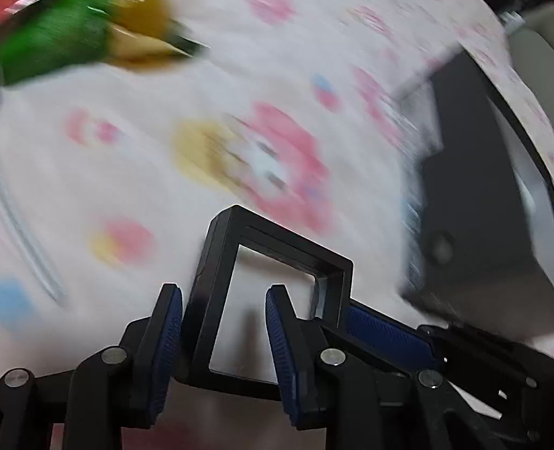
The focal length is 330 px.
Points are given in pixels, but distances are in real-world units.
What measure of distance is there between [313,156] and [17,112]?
16.9cm

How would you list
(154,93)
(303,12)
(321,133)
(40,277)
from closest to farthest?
(40,277), (154,93), (321,133), (303,12)

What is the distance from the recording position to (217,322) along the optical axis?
0.111 m

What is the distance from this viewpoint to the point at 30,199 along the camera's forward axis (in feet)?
0.343

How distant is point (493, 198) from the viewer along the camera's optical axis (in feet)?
0.639

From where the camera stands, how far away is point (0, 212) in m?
0.094

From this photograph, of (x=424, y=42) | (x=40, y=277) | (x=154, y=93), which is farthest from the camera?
(x=424, y=42)

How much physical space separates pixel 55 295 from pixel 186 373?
5.6 centimetres

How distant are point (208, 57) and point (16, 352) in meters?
0.193

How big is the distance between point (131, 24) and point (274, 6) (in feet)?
0.546

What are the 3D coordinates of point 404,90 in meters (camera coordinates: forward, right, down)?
(0.330, 0.148, -0.147)

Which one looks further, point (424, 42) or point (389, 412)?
point (424, 42)

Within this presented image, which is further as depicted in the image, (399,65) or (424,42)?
(424,42)

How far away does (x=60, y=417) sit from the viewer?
0.058 metres

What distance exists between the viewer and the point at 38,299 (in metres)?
0.095

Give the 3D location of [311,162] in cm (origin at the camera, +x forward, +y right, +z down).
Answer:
(20.1, 2.2, -3.8)

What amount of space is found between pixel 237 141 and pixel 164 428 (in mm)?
146

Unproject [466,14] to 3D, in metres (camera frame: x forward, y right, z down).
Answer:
(0.795, 0.668, -0.668)

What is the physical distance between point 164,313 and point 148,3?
0.522 ft

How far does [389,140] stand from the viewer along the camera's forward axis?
26.8cm

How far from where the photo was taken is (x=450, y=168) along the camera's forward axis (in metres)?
0.239

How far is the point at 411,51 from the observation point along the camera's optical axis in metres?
0.421

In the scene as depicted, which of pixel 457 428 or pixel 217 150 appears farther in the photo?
pixel 217 150
